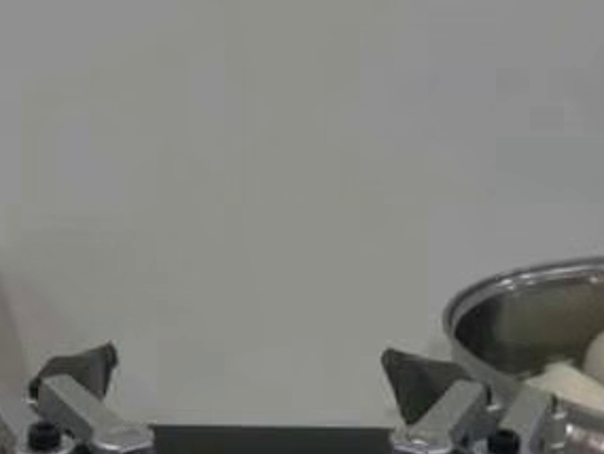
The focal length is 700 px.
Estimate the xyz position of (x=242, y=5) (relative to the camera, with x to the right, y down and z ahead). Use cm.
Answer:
(-6.2, -22.6, 70.0)

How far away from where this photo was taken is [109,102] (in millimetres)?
727

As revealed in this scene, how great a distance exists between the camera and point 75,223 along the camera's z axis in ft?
2.465

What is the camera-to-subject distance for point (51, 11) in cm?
71.6

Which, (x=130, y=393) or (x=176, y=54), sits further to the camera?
(x=130, y=393)

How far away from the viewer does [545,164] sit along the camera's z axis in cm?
70.0

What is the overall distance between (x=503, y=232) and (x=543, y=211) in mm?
43

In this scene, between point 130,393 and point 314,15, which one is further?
point 130,393

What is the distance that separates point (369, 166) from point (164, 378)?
0.324 meters

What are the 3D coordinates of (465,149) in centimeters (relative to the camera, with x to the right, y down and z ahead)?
(15.8, -7.7, 70.5)

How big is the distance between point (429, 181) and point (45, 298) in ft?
1.438

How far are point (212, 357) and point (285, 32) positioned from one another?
0.354 m

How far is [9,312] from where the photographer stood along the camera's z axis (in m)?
0.775

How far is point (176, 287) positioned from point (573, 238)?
40.5cm

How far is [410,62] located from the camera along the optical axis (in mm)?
695

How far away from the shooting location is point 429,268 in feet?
2.388

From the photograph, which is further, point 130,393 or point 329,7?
point 130,393

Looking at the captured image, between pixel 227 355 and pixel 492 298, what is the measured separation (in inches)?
14.15

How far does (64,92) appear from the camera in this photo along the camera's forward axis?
729 millimetres

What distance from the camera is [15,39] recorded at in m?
0.725

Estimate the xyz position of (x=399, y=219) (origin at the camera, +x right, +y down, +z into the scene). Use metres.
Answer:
(0.096, -0.008, 0.722)
